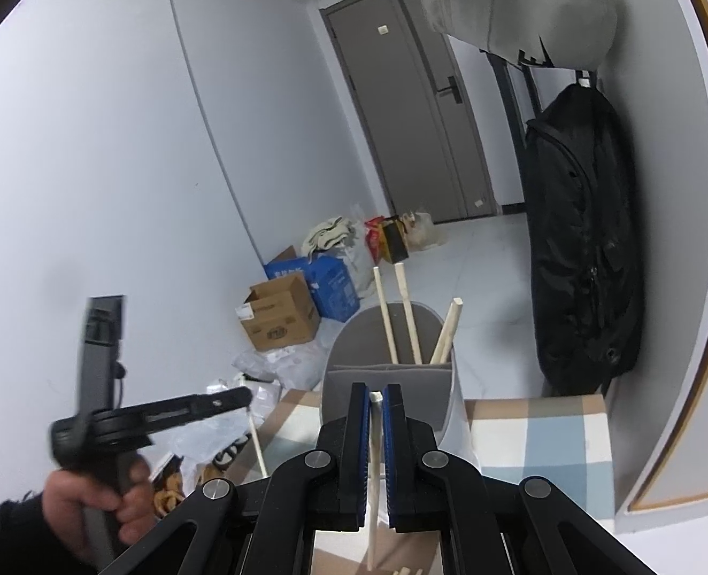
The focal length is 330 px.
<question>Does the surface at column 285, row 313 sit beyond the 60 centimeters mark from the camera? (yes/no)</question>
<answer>Yes</answer>
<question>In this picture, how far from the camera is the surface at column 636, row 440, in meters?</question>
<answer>Close to 0.310 meters.</answer>
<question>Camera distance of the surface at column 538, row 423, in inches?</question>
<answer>Close to 11.2 inches.</answer>
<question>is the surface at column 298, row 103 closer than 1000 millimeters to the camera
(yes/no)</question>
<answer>No</answer>
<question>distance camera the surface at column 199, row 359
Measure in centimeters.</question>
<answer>Somewhere near 109.7 centimeters.</answer>
